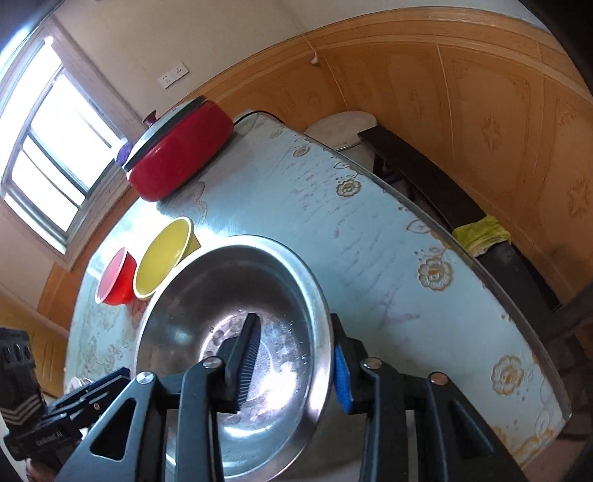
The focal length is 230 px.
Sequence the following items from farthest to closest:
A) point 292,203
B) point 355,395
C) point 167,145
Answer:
point 167,145
point 292,203
point 355,395

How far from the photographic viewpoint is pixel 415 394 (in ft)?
0.206

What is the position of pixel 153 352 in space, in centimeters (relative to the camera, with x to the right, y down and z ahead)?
(-11.7, 7.9, 15.5)

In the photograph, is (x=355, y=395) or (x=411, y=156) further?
(x=411, y=156)

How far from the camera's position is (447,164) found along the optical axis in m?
0.831

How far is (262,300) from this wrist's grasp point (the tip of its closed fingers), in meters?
0.046

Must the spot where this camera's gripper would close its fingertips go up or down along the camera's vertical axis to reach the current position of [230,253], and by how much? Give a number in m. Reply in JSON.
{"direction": "up", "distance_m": 0.040}

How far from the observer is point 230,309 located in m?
0.182

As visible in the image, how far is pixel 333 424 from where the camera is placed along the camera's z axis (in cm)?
11.6

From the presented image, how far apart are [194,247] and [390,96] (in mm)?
1169

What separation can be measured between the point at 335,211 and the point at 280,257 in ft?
0.349

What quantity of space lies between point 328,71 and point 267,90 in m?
0.439

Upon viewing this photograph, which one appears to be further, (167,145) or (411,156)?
(411,156)

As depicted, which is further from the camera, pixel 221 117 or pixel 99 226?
pixel 99 226

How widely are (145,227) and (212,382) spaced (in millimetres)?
548

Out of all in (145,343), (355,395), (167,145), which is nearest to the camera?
(355,395)

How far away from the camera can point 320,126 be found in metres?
1.278

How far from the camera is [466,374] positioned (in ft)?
0.309

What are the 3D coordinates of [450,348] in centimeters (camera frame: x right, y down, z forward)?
(9.8, 5.6, 10.8)

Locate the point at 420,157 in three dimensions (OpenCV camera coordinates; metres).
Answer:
(0.495, -0.389, 0.716)

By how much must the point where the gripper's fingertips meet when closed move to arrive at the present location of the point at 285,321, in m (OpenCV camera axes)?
(-0.005, 0.008, 0.029)

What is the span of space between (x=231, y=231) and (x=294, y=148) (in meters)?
0.166

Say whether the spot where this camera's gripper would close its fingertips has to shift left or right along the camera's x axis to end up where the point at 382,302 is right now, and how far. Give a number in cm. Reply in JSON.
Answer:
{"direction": "right", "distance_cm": 6.2}

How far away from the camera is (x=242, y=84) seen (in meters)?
1.027

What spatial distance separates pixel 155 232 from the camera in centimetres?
42.1

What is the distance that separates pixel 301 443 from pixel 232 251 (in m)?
0.128

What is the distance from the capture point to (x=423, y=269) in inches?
5.67
